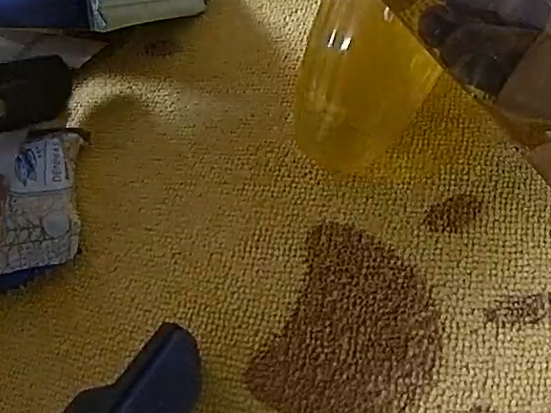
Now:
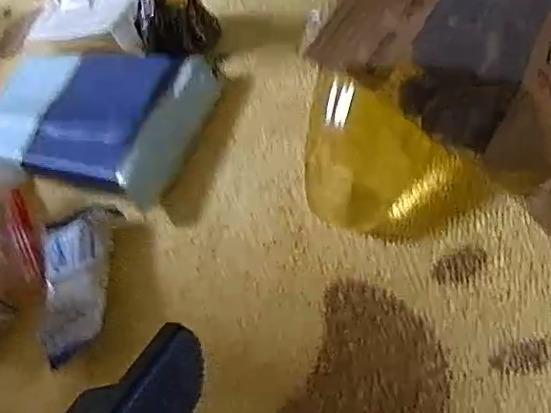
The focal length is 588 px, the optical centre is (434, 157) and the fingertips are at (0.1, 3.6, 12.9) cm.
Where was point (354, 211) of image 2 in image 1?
[343, 149]
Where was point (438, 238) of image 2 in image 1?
[431, 185]
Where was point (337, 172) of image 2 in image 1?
[332, 105]
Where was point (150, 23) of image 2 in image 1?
out of view
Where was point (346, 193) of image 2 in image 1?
[338, 128]
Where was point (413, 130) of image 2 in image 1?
[425, 64]
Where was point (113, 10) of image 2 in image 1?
out of view
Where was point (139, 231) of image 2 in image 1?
[107, 156]
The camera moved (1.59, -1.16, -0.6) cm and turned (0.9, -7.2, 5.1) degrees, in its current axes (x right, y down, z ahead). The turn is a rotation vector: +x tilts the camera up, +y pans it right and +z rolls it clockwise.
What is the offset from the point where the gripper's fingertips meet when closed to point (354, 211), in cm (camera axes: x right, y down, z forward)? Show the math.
Same point in image 1: (343, 149)
Lens distortion: small
Without the rotation = (343, 149) rotated by (-0.9, 7.2, -5.1) degrees = (418, 163)
Shift in x = 418 − 354 = 64 px
Pixels from centre = 418 − 434 = -16 px
Depth = (focal length × move right − pixels from centre × move ahead) / shift = (588 × 1.59 − (-16) × (-0.6)) / 64 = (934.92 − 9.6) / 64 = 925.32 / 64 = 14.5 cm
Right of the camera = (x − centre x) × depth / focal length = (354 − 434) × 14.5 / 588 = -2.0 cm
Down from the camera = (y − centre y) × depth / focal length = (211 − 157) × 14.5 / 588 = 1.3 cm
From the fingertips = (right, down, depth) − fingertips = (-2.0, 1.3, 14.5) − (0.1, 3.6, 12.9) = (-2.1, -2.3, 1.6) cm
Is that point where the fingertips would close? no
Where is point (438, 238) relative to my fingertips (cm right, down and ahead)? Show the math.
Same point in image 1: (431, 185)
Lens distortion: small
Without the rotation = (431, 185) rotated by (-0.9, 7.2, -5.1) degrees = (508, 191)
Shift in x = 508 − 438 = 70 px
Pixels from centre = 508 − 434 = 74 px
Depth = (focal length × move right − pixels from centre × move ahead) / shift = (588 × 1.59 − 74 × (-0.6)) / 70 = (934.92 − (-44.4)) / 70 = 979.32 / 70 = 14.0 cm
Right of the camera = (x − centre x) × depth / focal length = (438 − 434) × 14.0 / 588 = 0.1 cm
Down from the camera = (y − centre y) × depth / focal length = (238 − 157) × 14.0 / 588 = 1.9 cm
From the fingertips = (right, down, depth) − fingertips = (0.1, 1.9, 14.0) − (0.1, 3.6, 12.9) = (0.0, -1.7, 1.1) cm
Is that point where the fingertips would close? maybe
